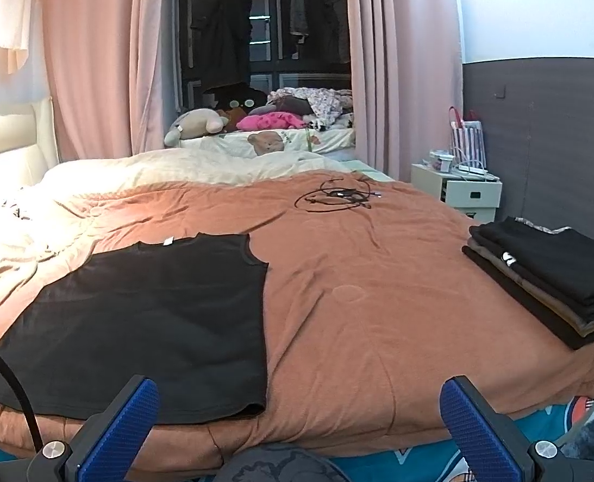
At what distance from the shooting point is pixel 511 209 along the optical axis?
1632 millimetres

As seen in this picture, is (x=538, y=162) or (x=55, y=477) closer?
(x=55, y=477)

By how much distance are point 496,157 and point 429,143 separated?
1.431 feet

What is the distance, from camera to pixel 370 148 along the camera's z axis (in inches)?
76.82

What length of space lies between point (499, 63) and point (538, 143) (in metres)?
0.576

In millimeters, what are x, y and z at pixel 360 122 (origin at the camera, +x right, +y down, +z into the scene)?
(368, -705, 1911)

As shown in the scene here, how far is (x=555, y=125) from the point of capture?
4.030ft

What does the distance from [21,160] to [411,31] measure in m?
2.383

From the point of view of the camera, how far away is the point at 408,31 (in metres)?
1.777

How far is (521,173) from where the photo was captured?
152.7 cm

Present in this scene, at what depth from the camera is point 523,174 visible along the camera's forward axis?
1.514m

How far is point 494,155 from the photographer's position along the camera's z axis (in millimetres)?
1737

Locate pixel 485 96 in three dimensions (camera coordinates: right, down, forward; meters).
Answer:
(1.139, -0.924, 1.730)

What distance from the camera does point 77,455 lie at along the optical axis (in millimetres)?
61

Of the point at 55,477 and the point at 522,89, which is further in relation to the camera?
the point at 522,89

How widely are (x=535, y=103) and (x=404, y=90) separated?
2.664 feet

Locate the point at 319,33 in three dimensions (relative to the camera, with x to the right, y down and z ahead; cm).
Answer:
(15.7, -150.9, 212.9)

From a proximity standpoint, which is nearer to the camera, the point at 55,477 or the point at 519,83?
the point at 55,477

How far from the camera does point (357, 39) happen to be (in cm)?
176.5

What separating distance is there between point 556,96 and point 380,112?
1033 mm

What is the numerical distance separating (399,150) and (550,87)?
3.316ft
